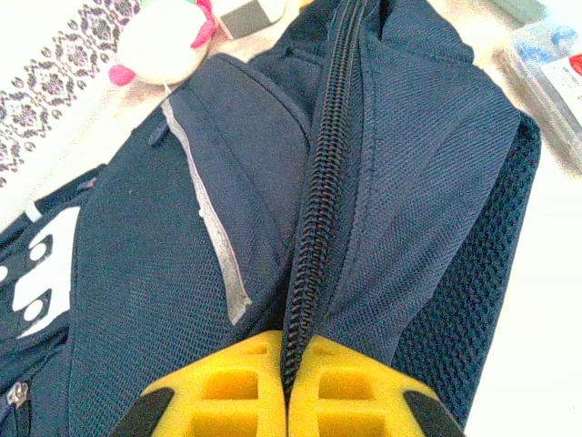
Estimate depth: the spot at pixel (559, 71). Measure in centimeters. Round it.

22 centimeters

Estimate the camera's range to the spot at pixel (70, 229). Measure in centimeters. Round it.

26 centimeters

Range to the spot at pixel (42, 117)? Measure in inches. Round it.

19 inches

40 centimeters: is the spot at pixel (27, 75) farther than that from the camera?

yes

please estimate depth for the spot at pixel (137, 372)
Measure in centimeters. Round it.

14 centimeters

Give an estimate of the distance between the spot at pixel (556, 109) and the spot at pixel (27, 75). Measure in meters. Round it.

0.58 meters

